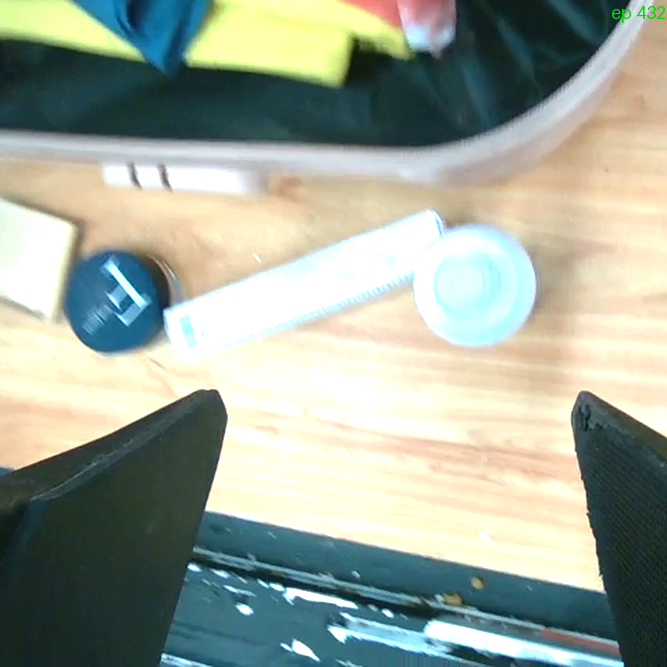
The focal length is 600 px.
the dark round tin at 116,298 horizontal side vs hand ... left
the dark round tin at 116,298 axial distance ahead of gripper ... 158 millimeters
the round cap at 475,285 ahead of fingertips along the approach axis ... 56 millimeters
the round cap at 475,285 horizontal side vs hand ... right
